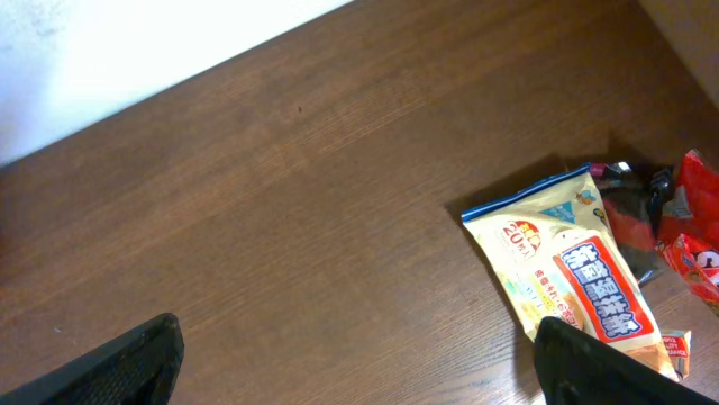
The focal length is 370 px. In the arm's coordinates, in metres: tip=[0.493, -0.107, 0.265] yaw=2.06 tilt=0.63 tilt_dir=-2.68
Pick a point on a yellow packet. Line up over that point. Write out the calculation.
Yellow packet: pixel (569, 281)
Spot straight below the gripper: (351, 290)
Offset right in the image: about 0.198 m
Offset up in the image: about 0.010 m
Image right, in the arm's axes = (cos(yaw), sin(yaw)) = (cos(2.06), sin(2.06)) = (-0.470, 0.883)
Image up, in the arm's axes = (-sin(yaw), cos(yaw)) = (-0.883, -0.470)
Move = offset right * image right + offset up * image up = 0.198 * (-0.470, 0.883) + 0.010 * (-0.883, -0.470) = (-0.102, 0.170) m
Target = tip + move = (0.493, -0.107) + (-0.102, 0.170) = (0.391, 0.063) m
Distance to move = sqrt((-0.102)^2 + 0.170^2) = 0.198 m
Lined up already (within 0.02 m)? 0.198 >= 0.02, so no
